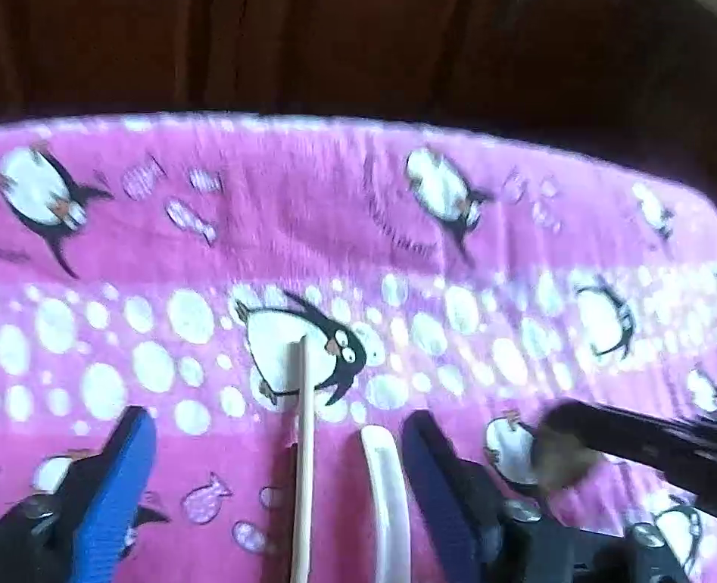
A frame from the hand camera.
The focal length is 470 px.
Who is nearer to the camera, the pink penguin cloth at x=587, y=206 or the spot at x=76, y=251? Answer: The spot at x=76, y=251 is closer.
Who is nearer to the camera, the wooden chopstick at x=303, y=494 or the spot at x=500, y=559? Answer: The spot at x=500, y=559 is closer.
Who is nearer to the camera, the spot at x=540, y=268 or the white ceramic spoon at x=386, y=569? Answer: The white ceramic spoon at x=386, y=569 is closer.
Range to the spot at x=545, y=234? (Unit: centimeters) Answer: 25.4 cm, roughly.
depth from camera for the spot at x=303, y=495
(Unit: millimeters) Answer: Maybe 160 mm.
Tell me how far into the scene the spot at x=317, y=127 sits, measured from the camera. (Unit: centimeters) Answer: About 21.5 cm from the camera.
